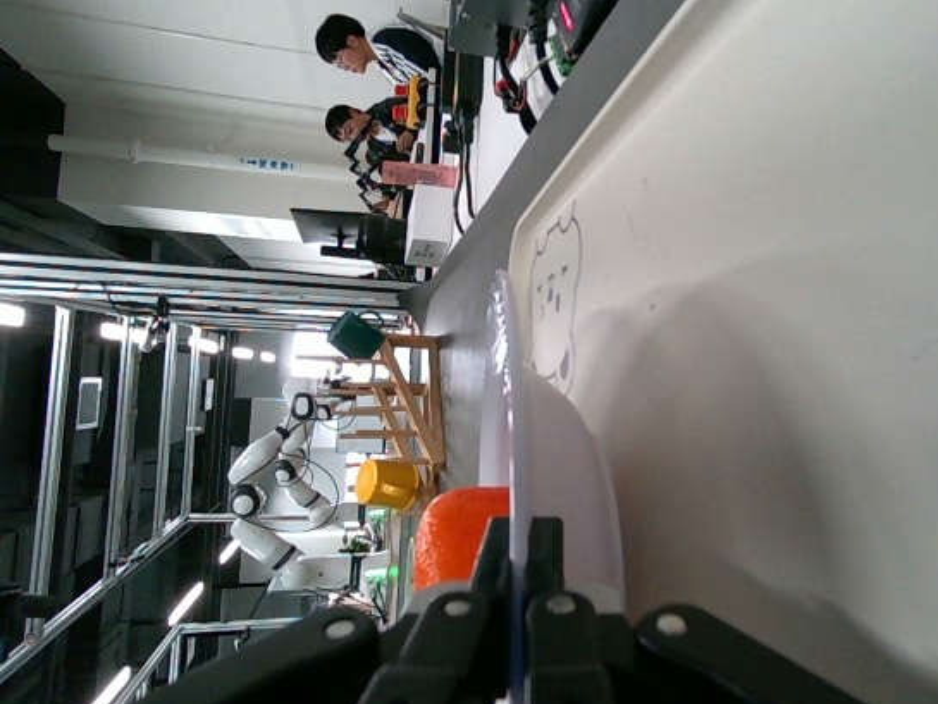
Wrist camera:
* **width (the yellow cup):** 0.087m
